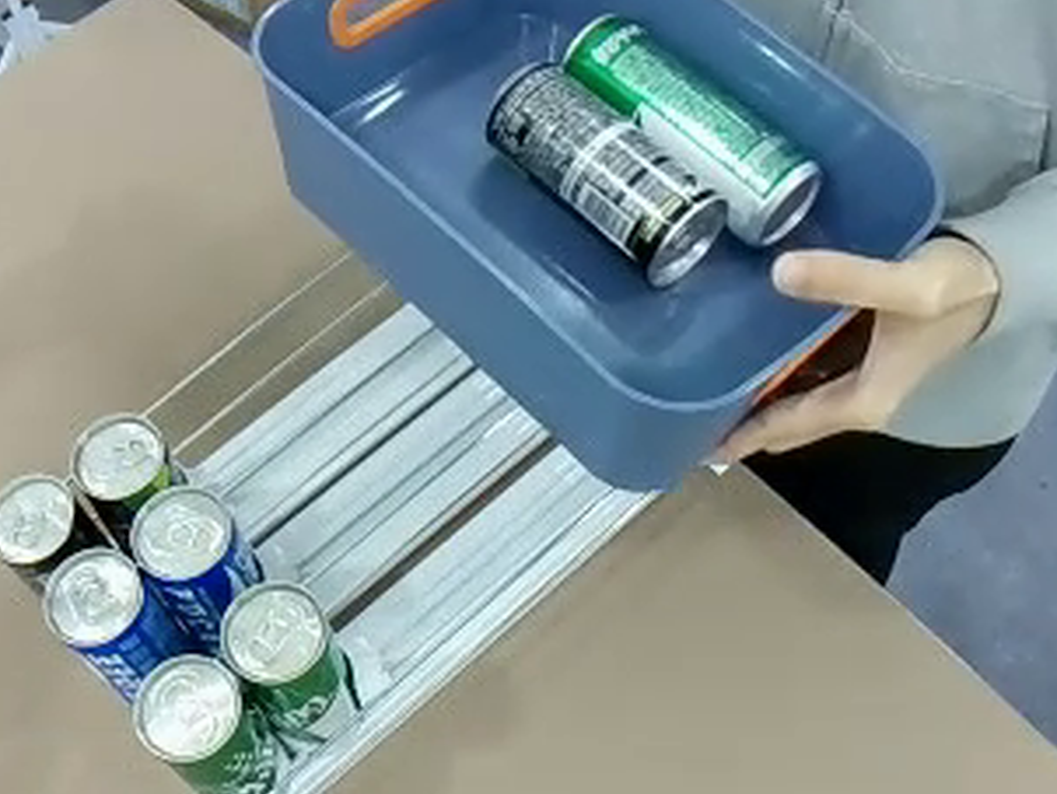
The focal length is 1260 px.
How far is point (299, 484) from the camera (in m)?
0.770
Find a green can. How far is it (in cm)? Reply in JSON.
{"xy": [729, 145], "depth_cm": 54.9}
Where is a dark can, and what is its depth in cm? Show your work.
Location: (621, 180)
Endpoints: (571, 208), (640, 129)
Size in the image = √((640 - 571)² + (208 - 129)²) = 105 px
Real size ≈ 4.9 cm
Depth = focal length · real size / size in the image = 1260 · 4.9 / 105 = 58.8 cm
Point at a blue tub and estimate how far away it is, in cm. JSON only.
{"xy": [386, 57], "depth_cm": 60.3}
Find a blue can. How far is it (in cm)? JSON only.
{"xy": [106, 617], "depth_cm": 58.9}
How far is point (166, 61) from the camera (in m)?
0.937
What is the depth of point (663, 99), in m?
0.558
